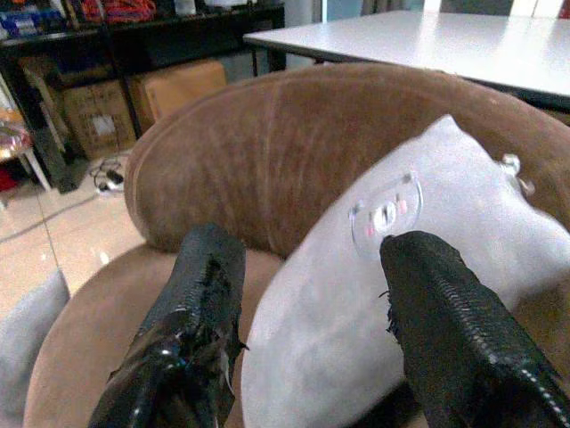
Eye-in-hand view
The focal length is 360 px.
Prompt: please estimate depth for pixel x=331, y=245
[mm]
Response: It's about 344 millimeters away.

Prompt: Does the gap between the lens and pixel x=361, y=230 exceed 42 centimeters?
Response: no

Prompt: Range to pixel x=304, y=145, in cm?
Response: It's 62.3 centimeters away.

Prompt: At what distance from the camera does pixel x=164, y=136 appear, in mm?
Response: About 694 millimeters.

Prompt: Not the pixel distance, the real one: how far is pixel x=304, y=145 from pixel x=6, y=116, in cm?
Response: 162.7 centimeters

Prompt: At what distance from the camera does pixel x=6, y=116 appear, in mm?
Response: Close to 1587 millimeters.

